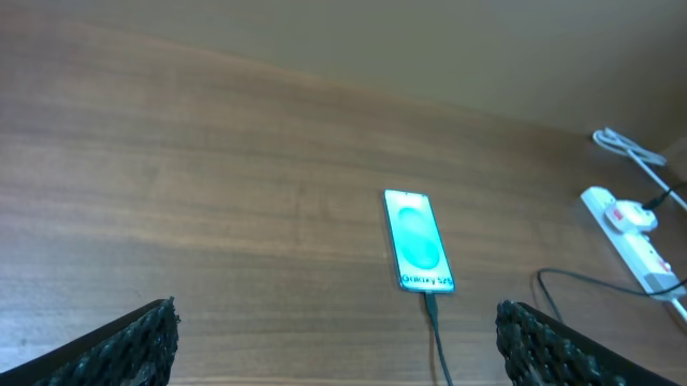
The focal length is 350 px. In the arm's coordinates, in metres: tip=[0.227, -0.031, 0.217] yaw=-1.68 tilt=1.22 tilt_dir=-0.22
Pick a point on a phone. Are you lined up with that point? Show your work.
Phone: at (425, 275)
Spot straight below the gripper: below the picture
Gap right in the picture ~ 0.169 m
Gap up in the picture ~ 0.165 m
Picture right, in the arm's axes = (cos(yaw), sin(yaw)) = (cos(-1.68), sin(-1.68)) = (-0.109, -0.994)
Picture up, in the arm's axes = (-sin(yaw), cos(yaw)) = (0.994, -0.109)
Move = gap right * picture right + gap up * picture up = 0.169 * (-0.109, -0.994) + 0.165 * (0.994, -0.109) = (0.146, -0.186) m
Target = tip + move = (0.227, -0.031) + (0.146, -0.186) = (0.373, -0.217) m
Distance to move = sqrt(0.146**2 + (-0.186)**2) = 0.236 m
Lined up (within 0.02 m)? 0.236 >= 0.02, so no
